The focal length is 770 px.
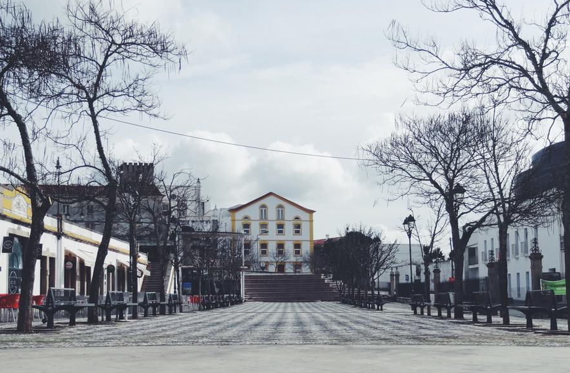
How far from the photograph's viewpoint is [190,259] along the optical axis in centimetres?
5318

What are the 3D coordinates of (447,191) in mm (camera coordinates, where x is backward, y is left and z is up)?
(-27191, -5713, -168)

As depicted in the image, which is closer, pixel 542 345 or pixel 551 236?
pixel 542 345

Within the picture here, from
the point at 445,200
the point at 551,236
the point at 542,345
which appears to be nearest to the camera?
the point at 542,345

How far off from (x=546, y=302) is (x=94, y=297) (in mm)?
13013

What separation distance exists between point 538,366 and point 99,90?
1411 centimetres

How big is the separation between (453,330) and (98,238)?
3745 cm

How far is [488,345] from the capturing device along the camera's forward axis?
13.2m

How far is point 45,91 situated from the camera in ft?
57.6

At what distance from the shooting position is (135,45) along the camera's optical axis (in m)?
19.8

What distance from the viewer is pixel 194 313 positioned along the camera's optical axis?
38.3 metres

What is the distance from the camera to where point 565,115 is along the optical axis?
52.2 ft

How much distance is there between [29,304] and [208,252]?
31097mm

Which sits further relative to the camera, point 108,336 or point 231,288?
point 231,288

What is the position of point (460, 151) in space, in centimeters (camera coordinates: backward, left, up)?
(-2669, -605, 120)

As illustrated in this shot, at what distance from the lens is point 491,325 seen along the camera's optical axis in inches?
870

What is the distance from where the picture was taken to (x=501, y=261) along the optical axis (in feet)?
77.2

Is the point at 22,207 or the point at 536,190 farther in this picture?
the point at 22,207

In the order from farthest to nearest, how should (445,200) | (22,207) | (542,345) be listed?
(22,207)
(445,200)
(542,345)

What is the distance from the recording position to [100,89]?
2010 cm

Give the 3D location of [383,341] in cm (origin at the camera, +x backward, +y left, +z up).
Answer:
(-1437, -183, -288)

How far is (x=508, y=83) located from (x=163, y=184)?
76.0 ft

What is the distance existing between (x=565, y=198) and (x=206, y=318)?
16607mm
